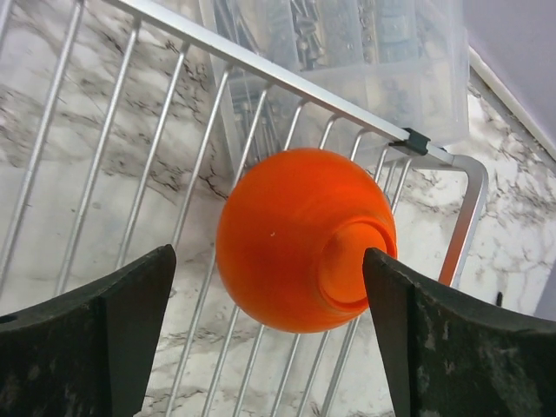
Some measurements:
| the bright orange bowl seen at (295, 234) camera distance | 6 inches |
| distance to the spot at pixel (282, 401) minus distance to the spot at pixel (461, 168) | 3 inches |
| the spot at pixel (405, 241) vs the spot at pixel (102, 231) depth delta | 5 inches |
| foreground pick, the spot at pixel (510, 278) vs the spot at pixel (420, 135) | The spot at pixel (420, 135) |
| depth to the spot at pixel (98, 261) | 8 inches |
| distance between the spot at pixel (405, 241) and the bright orange bowl seen at (295, 234) | 8 inches |
